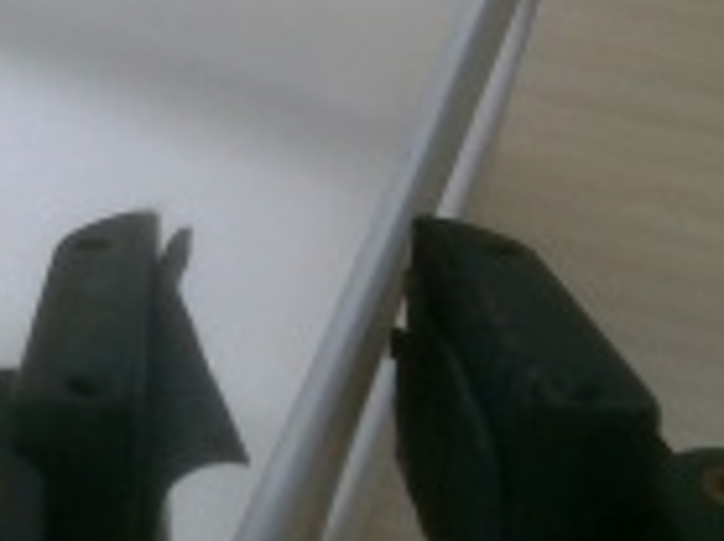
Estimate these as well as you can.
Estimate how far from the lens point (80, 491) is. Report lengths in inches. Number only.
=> 2.9
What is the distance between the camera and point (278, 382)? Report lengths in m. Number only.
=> 0.234
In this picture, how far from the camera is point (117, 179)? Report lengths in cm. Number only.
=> 25.4
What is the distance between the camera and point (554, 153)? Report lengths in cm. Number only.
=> 26.4
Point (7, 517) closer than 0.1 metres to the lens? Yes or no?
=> yes
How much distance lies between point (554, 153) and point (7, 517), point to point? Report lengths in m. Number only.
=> 0.212
